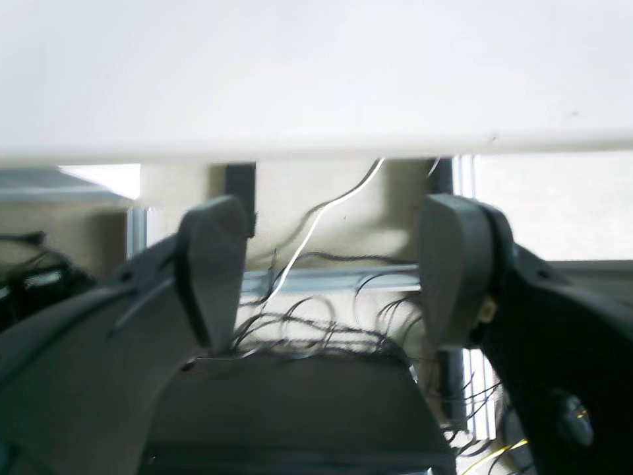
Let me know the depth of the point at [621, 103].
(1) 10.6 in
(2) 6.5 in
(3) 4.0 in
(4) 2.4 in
2
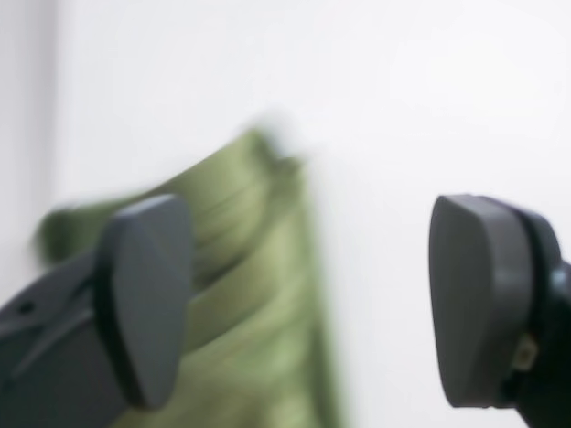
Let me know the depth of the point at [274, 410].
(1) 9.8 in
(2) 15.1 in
1
